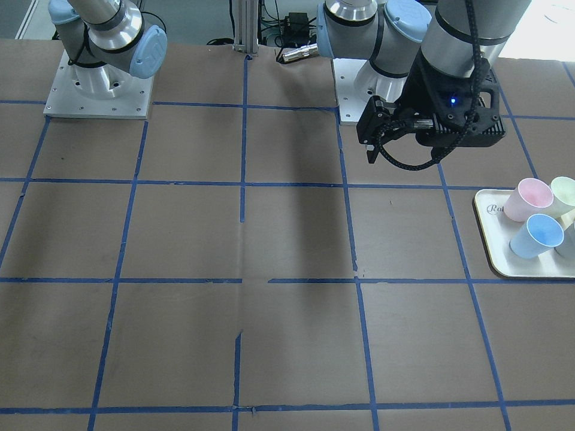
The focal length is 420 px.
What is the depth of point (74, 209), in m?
0.916
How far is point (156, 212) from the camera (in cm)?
92.6
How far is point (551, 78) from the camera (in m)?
1.208
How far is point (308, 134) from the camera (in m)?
1.051
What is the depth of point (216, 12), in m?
2.338
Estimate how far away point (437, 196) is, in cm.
98.2
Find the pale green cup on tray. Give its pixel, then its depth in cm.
(567, 194), 93.8 cm
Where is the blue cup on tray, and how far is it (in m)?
(541, 233), 0.895 m
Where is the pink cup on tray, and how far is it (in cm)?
(531, 194), 93.7 cm
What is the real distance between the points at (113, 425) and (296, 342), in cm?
34.8
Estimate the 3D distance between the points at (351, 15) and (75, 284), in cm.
80.1
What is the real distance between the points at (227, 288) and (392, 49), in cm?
65.2
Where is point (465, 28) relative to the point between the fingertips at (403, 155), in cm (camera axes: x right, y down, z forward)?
-0.7, -8.4, -20.4
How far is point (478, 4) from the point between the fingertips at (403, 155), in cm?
24.5
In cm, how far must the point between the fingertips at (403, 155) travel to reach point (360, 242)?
35.5
